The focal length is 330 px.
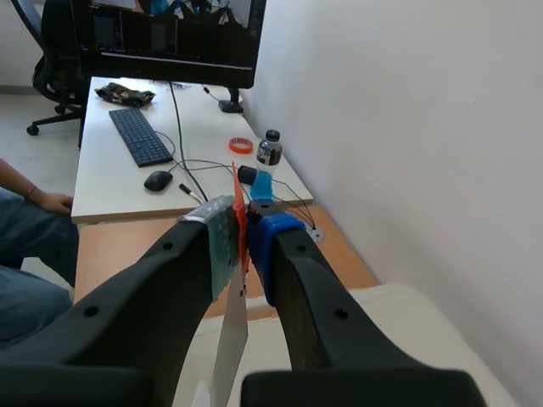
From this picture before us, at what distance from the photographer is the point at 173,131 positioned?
1245 mm

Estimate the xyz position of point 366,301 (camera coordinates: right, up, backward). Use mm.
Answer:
(143, -158, -522)

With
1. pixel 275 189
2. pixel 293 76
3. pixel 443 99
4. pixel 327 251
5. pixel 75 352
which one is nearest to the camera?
pixel 75 352

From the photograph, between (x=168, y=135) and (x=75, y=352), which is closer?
(x=75, y=352)

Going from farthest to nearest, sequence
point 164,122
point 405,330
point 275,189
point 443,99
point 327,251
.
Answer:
point 164,122
point 275,189
point 327,251
point 443,99
point 405,330

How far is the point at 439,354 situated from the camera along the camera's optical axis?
0.474 m

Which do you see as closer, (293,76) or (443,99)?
(443,99)

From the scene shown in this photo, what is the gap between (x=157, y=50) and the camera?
113.1 centimetres

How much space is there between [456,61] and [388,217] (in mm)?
370

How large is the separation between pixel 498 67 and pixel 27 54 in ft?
10.273

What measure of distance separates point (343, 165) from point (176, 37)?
2.361 ft

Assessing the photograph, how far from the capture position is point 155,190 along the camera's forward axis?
955 mm

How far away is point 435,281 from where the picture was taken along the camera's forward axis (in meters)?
0.706

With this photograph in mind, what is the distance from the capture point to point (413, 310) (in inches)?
20.79

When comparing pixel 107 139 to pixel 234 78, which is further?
pixel 234 78

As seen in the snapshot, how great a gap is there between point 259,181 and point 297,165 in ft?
0.864

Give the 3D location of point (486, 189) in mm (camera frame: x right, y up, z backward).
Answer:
(376, 22, -589)

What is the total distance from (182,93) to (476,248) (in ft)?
4.531

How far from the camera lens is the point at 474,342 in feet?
2.074

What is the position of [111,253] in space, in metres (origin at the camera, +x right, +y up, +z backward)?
(-0.381, -0.122, -0.763)

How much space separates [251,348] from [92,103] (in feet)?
4.134

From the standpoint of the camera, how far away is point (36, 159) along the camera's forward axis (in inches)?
80.60

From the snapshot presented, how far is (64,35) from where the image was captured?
1.957 metres
